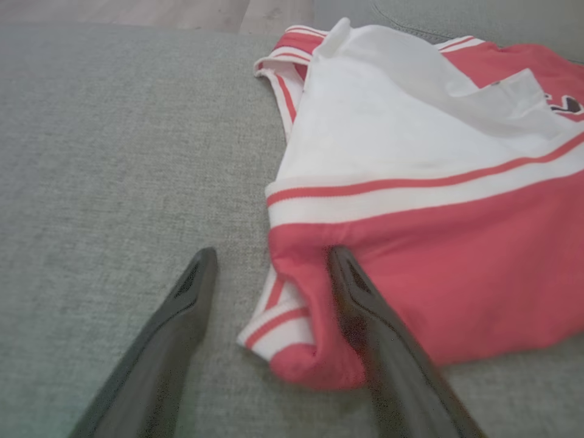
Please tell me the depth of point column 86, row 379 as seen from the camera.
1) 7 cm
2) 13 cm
1
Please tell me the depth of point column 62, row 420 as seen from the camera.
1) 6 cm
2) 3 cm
1
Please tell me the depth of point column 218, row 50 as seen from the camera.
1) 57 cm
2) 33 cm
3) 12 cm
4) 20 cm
4
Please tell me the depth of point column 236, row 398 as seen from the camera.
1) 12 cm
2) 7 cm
2
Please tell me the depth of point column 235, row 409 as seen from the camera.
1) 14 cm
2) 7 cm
2
